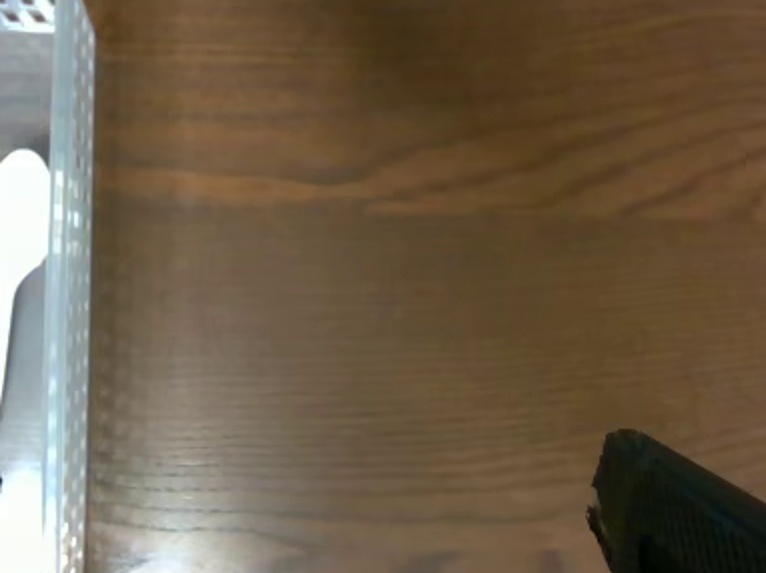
What's the straight-line gap from fingertip to the white spoon @ (13, 217) (inches)? Round it. Answer: ~11 inches.
